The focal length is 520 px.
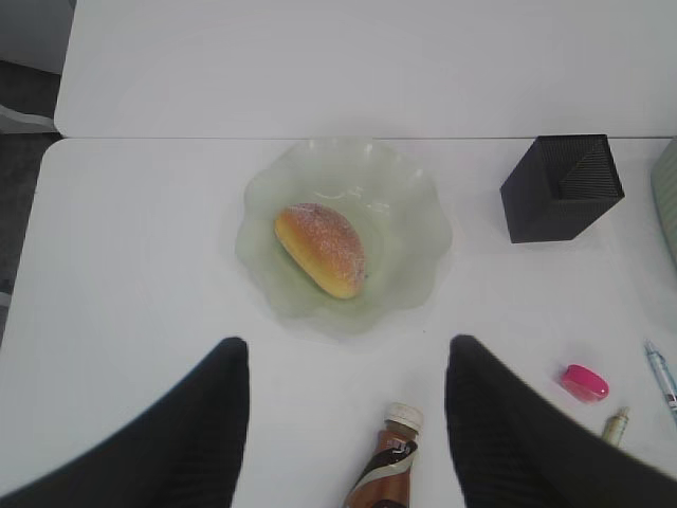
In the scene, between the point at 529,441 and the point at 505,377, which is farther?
the point at 505,377

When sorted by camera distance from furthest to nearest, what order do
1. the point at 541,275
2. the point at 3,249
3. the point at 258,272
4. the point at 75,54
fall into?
the point at 3,249
the point at 75,54
the point at 541,275
the point at 258,272

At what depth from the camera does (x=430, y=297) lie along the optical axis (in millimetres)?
562

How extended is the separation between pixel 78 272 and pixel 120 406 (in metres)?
0.151

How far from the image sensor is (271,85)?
2.179 feet

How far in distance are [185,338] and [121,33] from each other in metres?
0.420

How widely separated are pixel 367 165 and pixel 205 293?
0.737 feet

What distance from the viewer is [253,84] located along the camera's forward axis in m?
0.664

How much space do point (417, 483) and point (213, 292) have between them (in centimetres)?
27.6

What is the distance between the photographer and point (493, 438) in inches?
3.55

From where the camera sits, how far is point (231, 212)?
591mm

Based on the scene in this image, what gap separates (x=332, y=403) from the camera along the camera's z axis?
0.514 metres

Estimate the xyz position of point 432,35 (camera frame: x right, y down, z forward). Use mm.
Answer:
(125, -272, 707)

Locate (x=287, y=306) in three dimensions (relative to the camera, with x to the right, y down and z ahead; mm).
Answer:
(-51, 67, 504)

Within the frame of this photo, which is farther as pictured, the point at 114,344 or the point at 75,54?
the point at 75,54

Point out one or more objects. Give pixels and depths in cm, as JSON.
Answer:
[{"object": "coffee bottle", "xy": [387, 466], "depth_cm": 45.2}]

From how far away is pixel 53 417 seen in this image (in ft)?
1.637

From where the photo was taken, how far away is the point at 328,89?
0.666m
